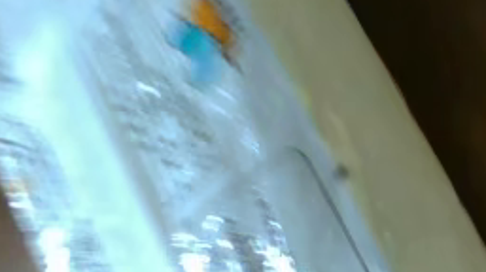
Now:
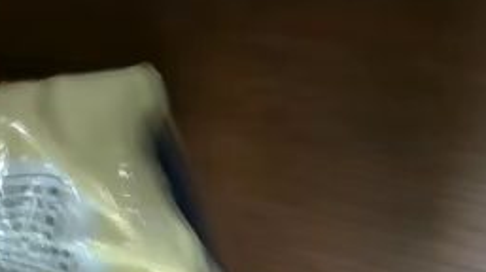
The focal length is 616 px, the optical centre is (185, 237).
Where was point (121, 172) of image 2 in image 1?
out of view
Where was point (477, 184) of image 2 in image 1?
out of view
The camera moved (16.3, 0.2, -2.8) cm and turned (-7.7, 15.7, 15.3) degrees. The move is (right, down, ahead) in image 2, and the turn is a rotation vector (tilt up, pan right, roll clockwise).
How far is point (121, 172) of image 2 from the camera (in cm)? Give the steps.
Match in image 1: out of view, so can't triangulate
Depth ≈ 9.5 cm
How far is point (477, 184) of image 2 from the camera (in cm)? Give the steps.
Match in image 1: out of view, so can't triangulate
Depth ≈ 10.4 cm
